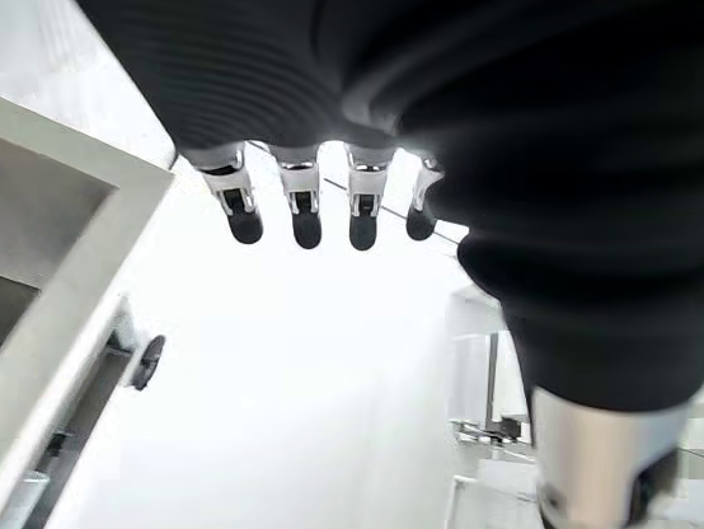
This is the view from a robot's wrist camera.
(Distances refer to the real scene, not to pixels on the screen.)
From the point at column 575, row 427 to the point at column 388, row 370 it is 183.2cm.
As the crow flies, the point at column 658, row 366 to the point at column 343, row 354 is 173.6cm.
The camera sees the point at column 417, row 425 at a depth of 185.6cm.
Measured in 3D, the distance from the point at column 602, row 94 to the point at column 633, row 497 is 7.9cm.
The point at column 575, row 427 is farther from the camera than the point at column 602, row 94 by 2.5cm.
The distance from the camera to the point at column 658, row 366 is 5.8cm.
As far as I can tell, the point at column 343, row 354 is 174.9cm from the camera.
